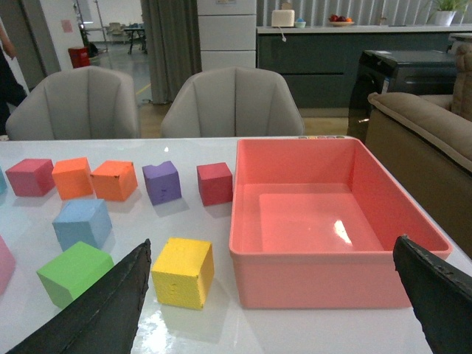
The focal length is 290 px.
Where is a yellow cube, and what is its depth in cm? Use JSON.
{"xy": [181, 272], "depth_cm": 35.2}
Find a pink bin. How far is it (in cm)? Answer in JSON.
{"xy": [324, 221], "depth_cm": 52.5}
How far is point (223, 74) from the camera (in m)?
1.020
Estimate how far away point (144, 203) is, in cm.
59.2
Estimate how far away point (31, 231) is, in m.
0.520
